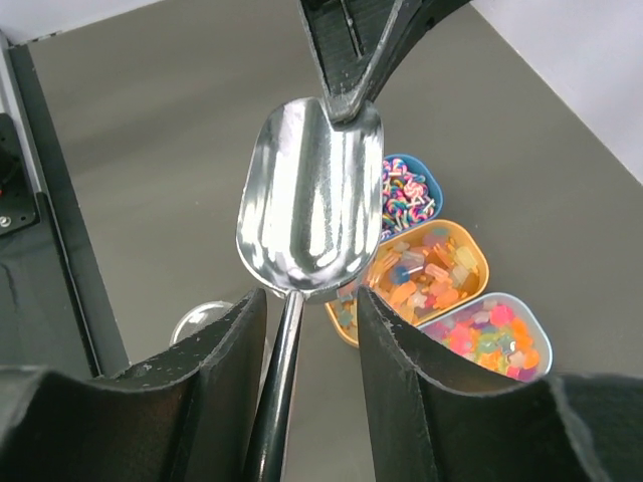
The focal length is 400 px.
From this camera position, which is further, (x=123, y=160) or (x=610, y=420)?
(x=123, y=160)

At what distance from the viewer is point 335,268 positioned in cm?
15.1

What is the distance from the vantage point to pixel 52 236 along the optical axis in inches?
19.81

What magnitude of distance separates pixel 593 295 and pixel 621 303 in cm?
3.3

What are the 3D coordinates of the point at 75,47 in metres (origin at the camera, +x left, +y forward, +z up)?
(0.401, 0.635, 0.321)

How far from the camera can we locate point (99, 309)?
1.554 ft

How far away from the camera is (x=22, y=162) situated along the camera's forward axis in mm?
535

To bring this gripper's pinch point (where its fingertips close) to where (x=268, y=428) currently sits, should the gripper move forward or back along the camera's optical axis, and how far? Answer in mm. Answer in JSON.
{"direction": "back", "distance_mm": 46}

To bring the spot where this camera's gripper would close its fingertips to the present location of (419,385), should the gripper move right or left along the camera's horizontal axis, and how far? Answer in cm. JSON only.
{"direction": "right", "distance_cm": 2.0}

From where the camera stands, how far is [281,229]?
15.7 centimetres

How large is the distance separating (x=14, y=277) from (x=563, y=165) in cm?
73.9

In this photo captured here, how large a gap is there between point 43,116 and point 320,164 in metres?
0.603

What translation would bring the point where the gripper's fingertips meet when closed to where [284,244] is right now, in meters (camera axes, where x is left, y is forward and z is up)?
(0.011, 0.006, 0.020)

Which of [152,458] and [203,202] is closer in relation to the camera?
[152,458]

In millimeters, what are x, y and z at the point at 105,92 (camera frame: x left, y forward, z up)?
(331, 598, 233)

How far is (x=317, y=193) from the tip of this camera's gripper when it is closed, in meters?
0.046

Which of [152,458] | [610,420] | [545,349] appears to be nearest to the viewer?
[610,420]

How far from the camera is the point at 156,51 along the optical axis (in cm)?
63.1

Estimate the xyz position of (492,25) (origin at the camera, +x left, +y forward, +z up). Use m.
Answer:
(-0.290, 0.658, 0.370)

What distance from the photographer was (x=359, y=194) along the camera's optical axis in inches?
6.49

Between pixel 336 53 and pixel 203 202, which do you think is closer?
pixel 336 53

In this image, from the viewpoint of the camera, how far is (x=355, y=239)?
15.5 centimetres

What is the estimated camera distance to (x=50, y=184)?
54.0 cm

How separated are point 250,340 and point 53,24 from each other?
0.837 metres

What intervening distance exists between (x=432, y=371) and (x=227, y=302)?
1.380 feet

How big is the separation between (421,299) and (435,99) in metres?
0.319

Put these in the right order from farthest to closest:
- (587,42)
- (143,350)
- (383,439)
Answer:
(587,42) > (143,350) > (383,439)
